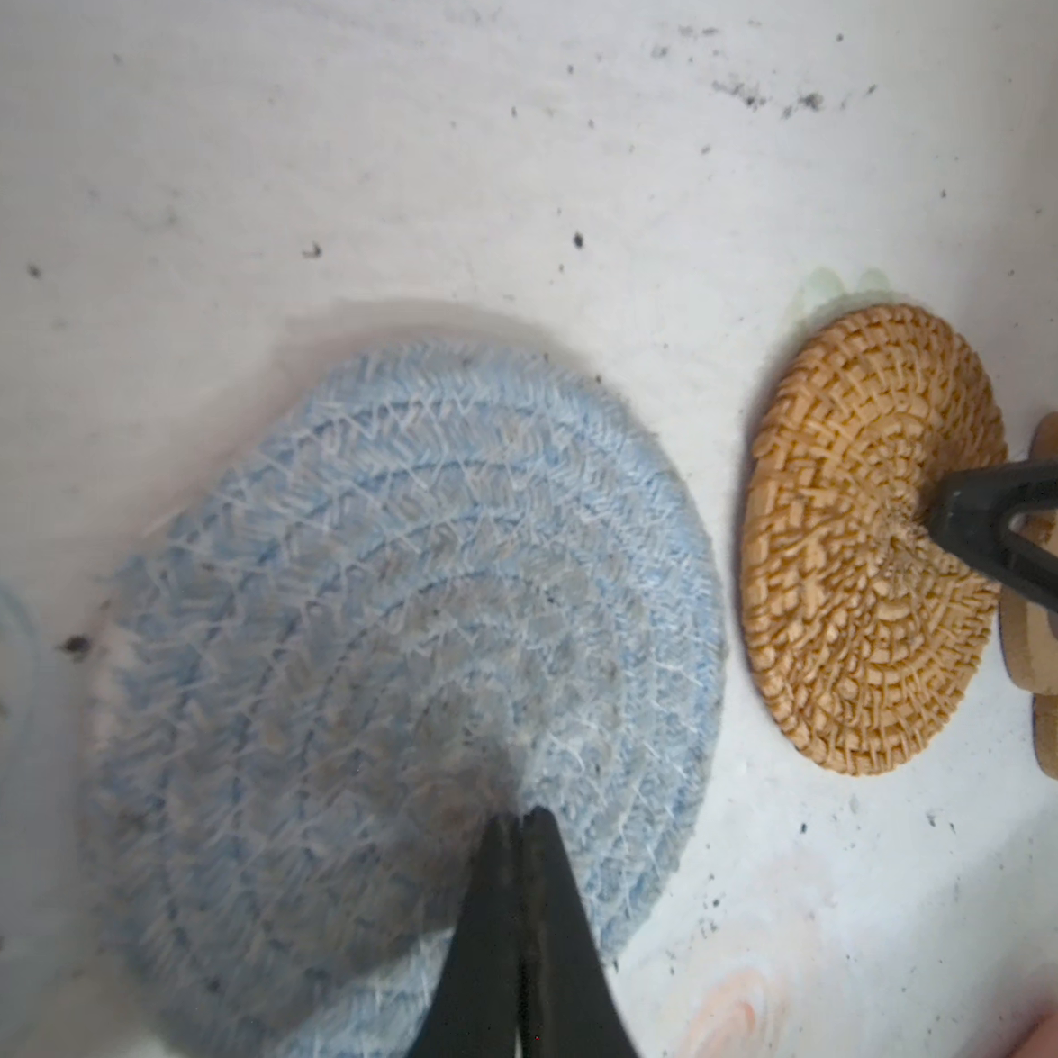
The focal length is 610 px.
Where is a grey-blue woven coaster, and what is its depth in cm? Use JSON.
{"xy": [411, 629], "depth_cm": 8.8}
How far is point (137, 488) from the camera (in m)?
0.076
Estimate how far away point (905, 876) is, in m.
0.168
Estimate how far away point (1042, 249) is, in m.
0.184
